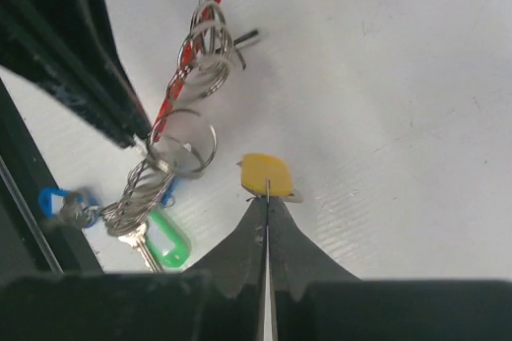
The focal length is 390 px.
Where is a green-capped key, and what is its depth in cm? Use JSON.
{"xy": [167, 245], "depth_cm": 25.2}
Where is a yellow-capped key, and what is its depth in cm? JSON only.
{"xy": [262, 169], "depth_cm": 16.1}
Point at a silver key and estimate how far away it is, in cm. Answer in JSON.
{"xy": [137, 244], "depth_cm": 25.3}
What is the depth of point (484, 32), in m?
0.244
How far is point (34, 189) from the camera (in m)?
0.256
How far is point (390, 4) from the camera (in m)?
0.245
